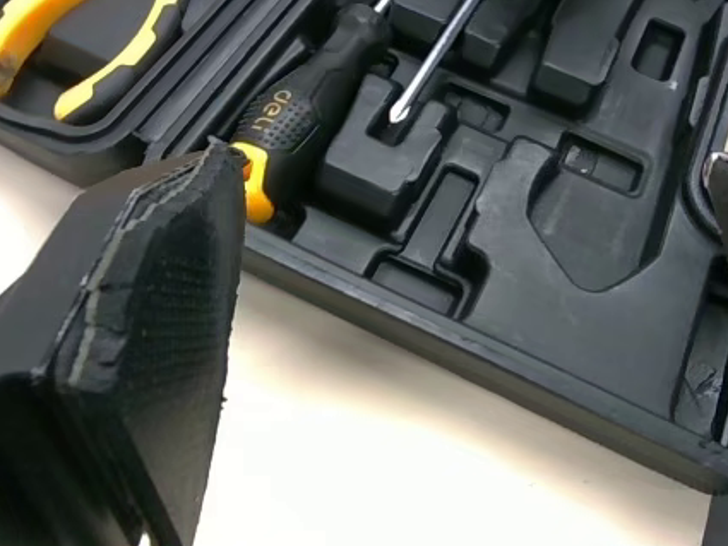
**Which sits further from the lens, pixel 129,23 or pixel 715,440?**
pixel 129,23

**please estimate depth for the black-and-yellow-handled screwdriver at 307,93**
19.8 cm

**What is the Euclidean distance between pixel 600,500 and the black-and-yellow-handled screwdriver at 307,93?**
14.2 cm

**How far off is pixel 600,500 from whoever took this picture?**
18.2 cm

**How far is it from pixel 237,105 over to pixel 715,440?**
16.4 cm

**From where this photo was taken, how far away is pixel 656,468?**
17.5 cm

**depth check: pixel 122,142 vs pixel 711,45, which is farther**
pixel 711,45

